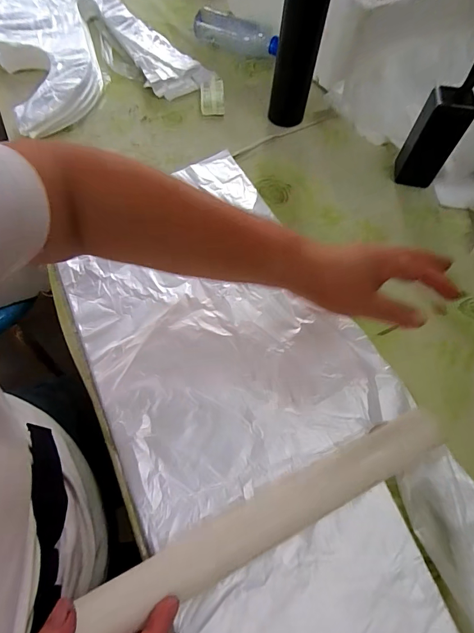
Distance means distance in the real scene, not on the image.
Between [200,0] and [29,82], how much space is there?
55.9 centimetres

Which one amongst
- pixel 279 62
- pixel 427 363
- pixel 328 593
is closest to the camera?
pixel 328 593

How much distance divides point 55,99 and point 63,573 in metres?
0.70

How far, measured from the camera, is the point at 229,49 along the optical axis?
775 millimetres

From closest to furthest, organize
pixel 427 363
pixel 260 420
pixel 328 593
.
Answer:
pixel 328 593, pixel 260 420, pixel 427 363

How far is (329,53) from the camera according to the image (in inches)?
25.91

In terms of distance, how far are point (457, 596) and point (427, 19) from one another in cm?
81.9

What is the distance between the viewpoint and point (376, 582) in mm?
324

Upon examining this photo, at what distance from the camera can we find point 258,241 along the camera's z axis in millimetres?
306

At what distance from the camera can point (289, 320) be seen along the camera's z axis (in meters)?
0.45

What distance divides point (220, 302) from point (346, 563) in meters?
0.29

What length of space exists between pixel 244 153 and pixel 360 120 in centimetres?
21.9

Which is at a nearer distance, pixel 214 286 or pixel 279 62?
pixel 214 286

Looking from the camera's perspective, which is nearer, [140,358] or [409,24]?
[140,358]

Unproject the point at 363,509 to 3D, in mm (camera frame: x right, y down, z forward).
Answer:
(118, 182, 354)

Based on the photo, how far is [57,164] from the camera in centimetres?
29.1

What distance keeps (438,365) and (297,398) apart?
18.1cm

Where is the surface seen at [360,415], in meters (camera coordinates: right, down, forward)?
(0.129, 0.105, 0.395)

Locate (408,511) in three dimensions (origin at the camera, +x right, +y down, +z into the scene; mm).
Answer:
(164, 188, 364)

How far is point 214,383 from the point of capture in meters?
0.41

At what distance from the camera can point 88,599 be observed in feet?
0.91

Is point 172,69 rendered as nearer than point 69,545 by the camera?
No

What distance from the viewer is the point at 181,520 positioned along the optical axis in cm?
33.7
